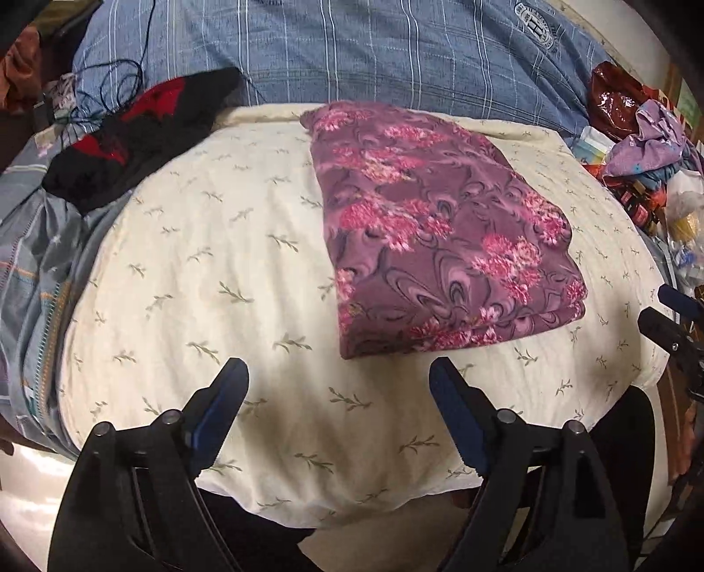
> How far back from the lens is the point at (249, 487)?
around 13.1 cm
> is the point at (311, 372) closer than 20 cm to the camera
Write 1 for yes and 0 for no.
1
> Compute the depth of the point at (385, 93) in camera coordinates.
around 38.9 cm
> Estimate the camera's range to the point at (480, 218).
around 18.0 cm
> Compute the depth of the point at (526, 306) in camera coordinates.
around 15.8 cm
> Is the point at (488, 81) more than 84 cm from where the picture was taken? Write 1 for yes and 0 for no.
0
